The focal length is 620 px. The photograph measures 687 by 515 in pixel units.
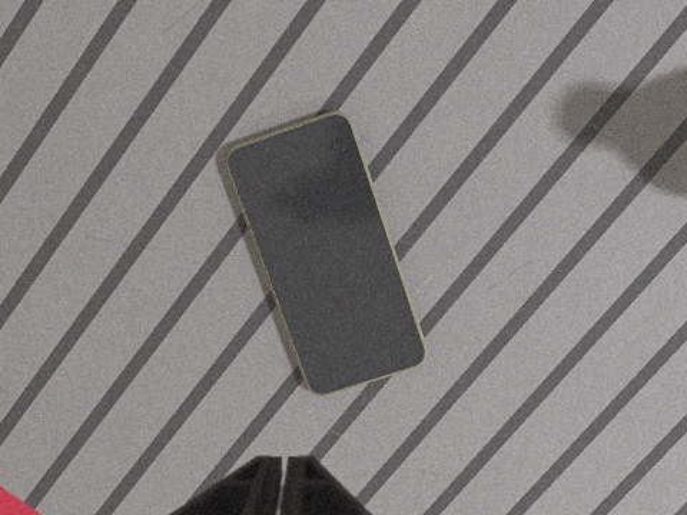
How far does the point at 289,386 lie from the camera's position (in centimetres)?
38.2

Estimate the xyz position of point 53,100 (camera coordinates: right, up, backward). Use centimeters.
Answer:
(-16.5, 8.9, -35.0)

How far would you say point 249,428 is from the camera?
387 mm

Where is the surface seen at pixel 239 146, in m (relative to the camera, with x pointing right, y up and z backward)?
(-0.058, 0.062, -0.347)

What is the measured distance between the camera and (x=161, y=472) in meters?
0.39

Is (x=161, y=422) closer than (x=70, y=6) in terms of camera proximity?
No

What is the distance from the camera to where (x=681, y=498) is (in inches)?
15.54

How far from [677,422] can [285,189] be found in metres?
0.28

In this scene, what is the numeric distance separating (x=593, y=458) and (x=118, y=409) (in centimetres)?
29.9

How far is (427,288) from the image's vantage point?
0.37m

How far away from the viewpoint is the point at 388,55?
0.34 metres

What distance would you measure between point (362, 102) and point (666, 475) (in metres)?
0.30

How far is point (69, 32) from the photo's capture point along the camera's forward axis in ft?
1.13

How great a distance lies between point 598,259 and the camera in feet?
1.20

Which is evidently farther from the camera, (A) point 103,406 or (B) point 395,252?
(A) point 103,406

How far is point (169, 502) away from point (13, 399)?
4.63 inches
